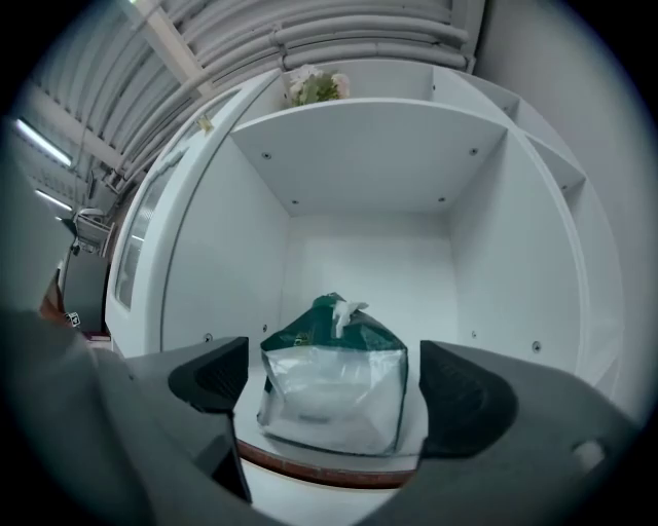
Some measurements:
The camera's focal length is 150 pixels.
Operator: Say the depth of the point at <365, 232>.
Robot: Looks like 0.357 meters.
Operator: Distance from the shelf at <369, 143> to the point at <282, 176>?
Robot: That's roughly 0.165 meters.
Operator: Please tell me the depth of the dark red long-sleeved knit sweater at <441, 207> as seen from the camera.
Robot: This image doesn't seem to have a dark red long-sleeved knit sweater in it.
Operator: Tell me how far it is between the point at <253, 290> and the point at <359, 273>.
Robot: About 0.215 meters.
